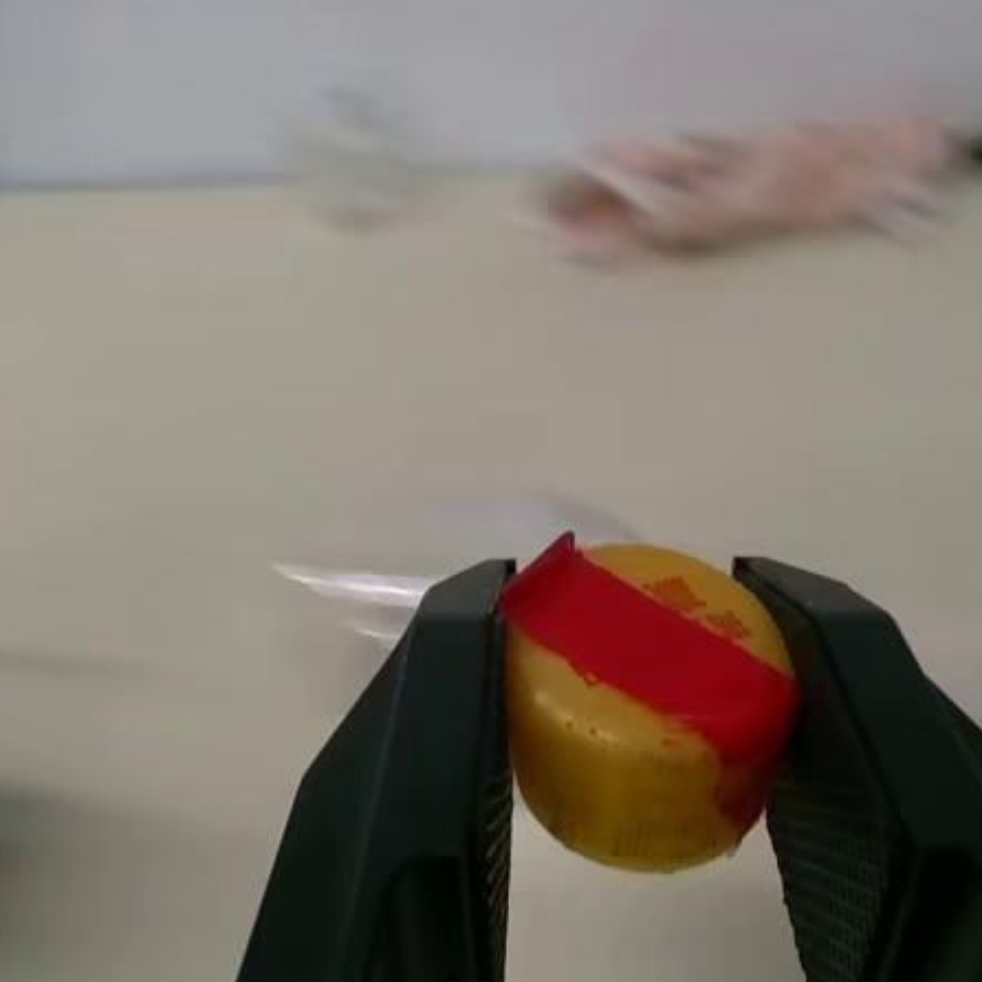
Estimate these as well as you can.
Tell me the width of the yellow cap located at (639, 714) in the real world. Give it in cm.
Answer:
Approximately 2.4 centimeters
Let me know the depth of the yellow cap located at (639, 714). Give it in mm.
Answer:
Approximately 70 millimeters
